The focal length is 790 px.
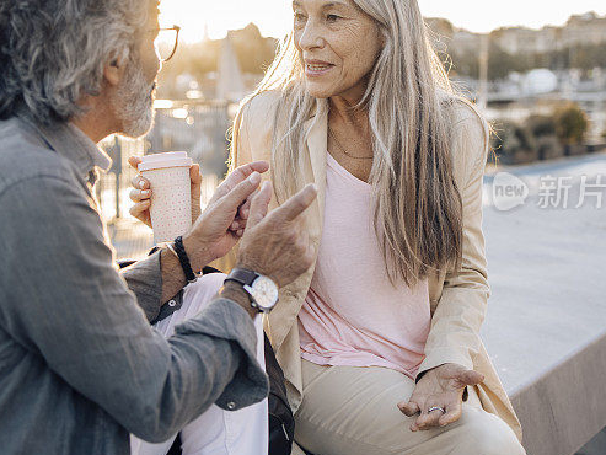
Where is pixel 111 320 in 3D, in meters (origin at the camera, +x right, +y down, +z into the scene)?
(-0.30, 0.15, 1.23)

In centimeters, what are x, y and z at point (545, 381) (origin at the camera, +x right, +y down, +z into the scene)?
(87, 55, 289)

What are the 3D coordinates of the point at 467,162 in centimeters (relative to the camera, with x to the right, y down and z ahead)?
(49, -19, 235)

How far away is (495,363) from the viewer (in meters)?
3.02

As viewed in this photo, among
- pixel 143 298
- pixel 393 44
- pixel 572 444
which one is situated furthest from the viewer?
pixel 572 444

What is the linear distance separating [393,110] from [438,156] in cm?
19

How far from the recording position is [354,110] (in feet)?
7.95

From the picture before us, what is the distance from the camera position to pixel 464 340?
7.07 ft

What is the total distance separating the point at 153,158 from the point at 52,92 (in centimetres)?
75

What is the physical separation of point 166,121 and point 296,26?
8399mm

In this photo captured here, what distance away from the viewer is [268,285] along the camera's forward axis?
1.58 metres

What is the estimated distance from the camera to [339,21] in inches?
88.5

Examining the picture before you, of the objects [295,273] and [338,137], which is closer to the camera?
[295,273]

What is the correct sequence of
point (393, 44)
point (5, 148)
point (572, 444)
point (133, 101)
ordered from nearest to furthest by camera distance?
1. point (5, 148)
2. point (133, 101)
3. point (393, 44)
4. point (572, 444)

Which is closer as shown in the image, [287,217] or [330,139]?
[287,217]

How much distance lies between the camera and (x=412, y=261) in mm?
2235

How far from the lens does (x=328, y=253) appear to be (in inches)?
89.8

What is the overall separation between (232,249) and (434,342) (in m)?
0.62

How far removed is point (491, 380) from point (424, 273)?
0.36 m

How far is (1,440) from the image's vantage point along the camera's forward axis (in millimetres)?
1250

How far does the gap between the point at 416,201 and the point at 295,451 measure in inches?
30.4

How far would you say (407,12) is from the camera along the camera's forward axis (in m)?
2.29

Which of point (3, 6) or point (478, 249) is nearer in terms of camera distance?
point (3, 6)
